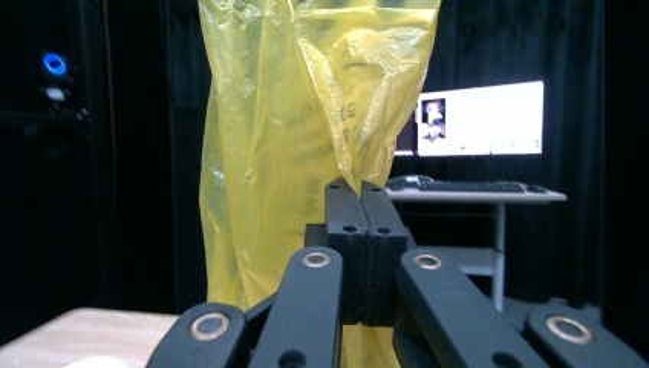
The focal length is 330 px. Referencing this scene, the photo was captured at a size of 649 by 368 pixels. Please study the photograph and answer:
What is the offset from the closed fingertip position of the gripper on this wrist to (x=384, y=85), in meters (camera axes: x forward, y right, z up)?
(0.006, 0.013, 0.042)

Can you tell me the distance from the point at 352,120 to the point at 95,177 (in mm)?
1583

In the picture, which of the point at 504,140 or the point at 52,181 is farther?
the point at 504,140

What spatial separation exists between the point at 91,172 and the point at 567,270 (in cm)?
247.5

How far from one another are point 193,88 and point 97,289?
3.724ft

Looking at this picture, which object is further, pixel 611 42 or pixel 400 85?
pixel 611 42

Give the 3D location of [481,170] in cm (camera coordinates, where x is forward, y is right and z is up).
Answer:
(185.8, 88.2, 7.2)

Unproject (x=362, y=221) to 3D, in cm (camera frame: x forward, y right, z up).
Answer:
(8.5, 1.0, -1.0)

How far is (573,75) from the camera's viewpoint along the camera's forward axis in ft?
5.80

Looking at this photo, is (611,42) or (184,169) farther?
(184,169)

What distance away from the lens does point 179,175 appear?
1514 mm

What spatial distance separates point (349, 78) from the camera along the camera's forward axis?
0.406 feet

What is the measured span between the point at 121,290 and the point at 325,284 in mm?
1772

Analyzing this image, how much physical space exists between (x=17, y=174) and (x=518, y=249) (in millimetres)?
2323

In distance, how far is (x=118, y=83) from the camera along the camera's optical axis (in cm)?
141.0

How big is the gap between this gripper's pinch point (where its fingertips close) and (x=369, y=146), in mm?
22

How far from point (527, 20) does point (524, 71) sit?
268mm

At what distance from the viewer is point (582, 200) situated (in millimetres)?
1813

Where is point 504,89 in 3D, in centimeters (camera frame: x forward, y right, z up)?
(157.2, 85.7, 44.7)

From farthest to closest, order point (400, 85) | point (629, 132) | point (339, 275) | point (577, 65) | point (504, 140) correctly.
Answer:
point (577, 65)
point (504, 140)
point (629, 132)
point (400, 85)
point (339, 275)

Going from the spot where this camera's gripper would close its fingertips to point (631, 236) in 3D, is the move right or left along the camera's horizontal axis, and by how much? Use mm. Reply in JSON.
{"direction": "right", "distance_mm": 930}

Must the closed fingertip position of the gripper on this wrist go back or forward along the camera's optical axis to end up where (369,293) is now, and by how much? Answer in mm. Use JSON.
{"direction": "back", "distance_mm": 33}

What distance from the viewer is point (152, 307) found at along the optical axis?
1551 millimetres

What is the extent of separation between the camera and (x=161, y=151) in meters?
1.47

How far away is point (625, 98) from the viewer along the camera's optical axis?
3.335 ft

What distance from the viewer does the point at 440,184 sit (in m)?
1.67

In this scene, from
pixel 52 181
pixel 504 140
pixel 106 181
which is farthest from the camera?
pixel 504 140
